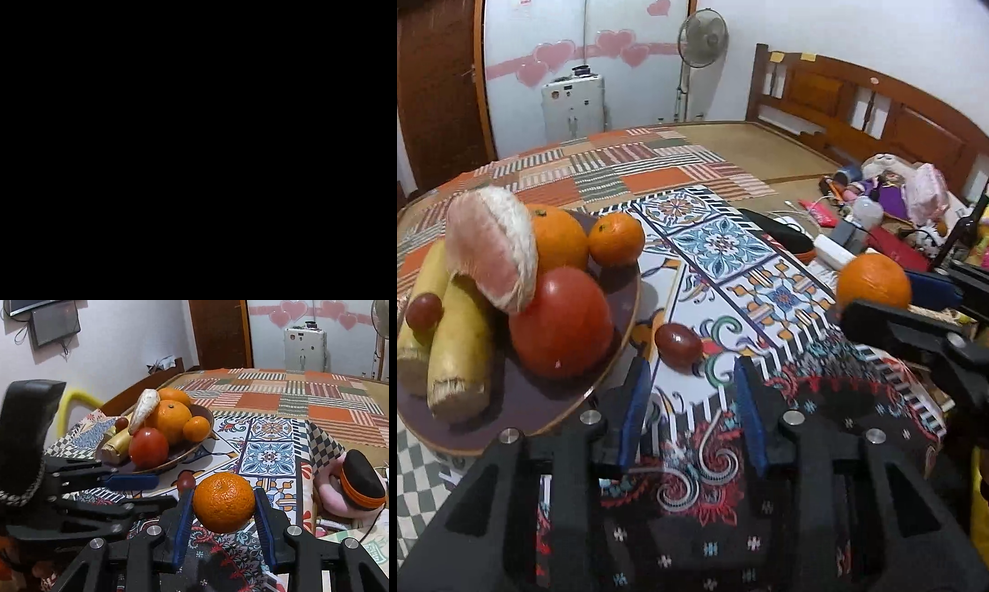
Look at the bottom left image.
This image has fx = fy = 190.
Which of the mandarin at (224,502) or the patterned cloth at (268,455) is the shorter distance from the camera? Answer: The mandarin, it seems.
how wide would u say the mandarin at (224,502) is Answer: About 1.4 inches across.
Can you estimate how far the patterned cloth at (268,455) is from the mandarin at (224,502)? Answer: Estimated: 5.9 inches.
